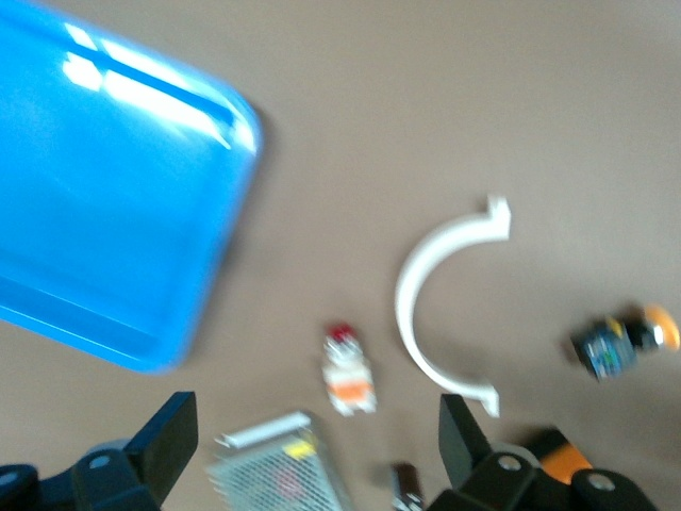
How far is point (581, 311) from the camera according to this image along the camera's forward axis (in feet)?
1.27

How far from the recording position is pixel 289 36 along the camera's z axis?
1.139ft

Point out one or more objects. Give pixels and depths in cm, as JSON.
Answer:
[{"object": "white-orange lamp", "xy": [348, 373], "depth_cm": 37.5}]

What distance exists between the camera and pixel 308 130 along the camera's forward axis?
0.36 metres

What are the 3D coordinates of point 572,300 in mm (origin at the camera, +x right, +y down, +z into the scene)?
(216, 38, 386)

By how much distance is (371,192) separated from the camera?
37.1cm

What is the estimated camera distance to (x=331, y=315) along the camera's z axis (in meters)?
0.39

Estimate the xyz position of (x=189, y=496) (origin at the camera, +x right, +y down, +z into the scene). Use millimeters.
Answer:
(-163, 250, 433)

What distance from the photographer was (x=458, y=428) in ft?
0.41

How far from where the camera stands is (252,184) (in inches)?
14.58

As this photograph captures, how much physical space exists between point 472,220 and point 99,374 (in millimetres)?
391

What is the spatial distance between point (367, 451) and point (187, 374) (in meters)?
0.20

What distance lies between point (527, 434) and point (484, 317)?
0.13 meters

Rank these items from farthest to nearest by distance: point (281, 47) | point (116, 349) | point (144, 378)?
point (144, 378), point (116, 349), point (281, 47)

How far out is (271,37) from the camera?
347 mm

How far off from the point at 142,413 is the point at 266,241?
0.22m

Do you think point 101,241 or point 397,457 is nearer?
point 101,241

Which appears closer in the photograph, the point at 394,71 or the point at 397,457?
the point at 394,71
